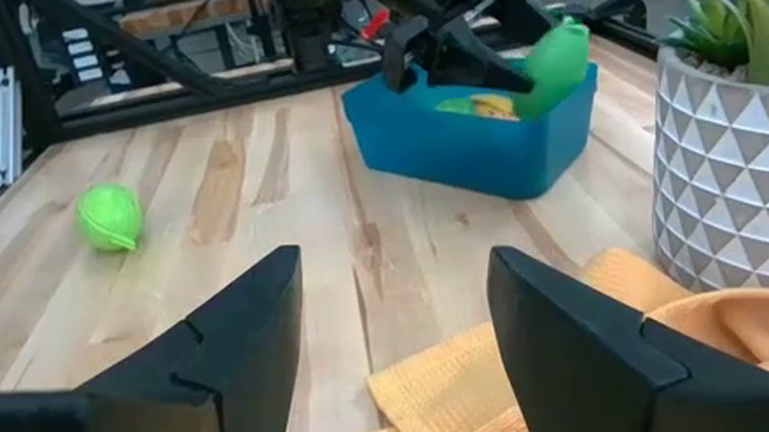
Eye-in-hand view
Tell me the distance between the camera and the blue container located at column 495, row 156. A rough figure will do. ~410 mm
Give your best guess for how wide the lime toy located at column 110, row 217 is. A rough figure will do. ~49 mm
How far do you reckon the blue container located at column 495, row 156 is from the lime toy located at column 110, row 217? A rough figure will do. ~303 mm
